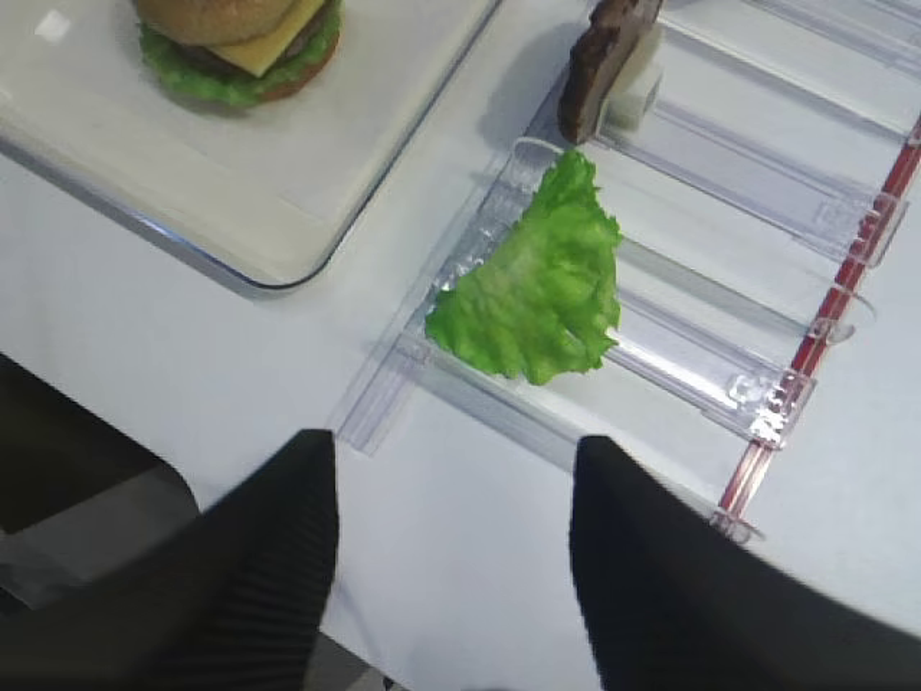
(1) Which way — right or left — should the gripper move to back off from the cheese slice?
Solution: right
(2) if the gripper shifts left, is it moving toward the seeded bun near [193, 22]? Reply YES or NO.
Solution: YES
(3) If the gripper travels 50 centimetres the way it's pointing, do its fingertips stop short of the point level with the seeded bun? Reply YES or NO.
Solution: NO
